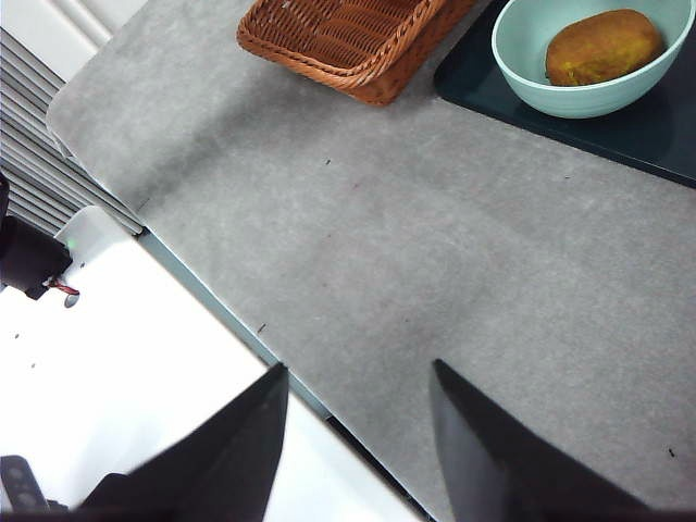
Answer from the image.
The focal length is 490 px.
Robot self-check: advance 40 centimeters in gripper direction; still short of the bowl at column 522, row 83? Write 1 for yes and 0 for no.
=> 0
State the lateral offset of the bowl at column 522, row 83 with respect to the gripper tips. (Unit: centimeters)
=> My estimate is 10.7 centimeters right.
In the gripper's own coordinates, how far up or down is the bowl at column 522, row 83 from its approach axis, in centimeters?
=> You need 6.3 centimeters up.
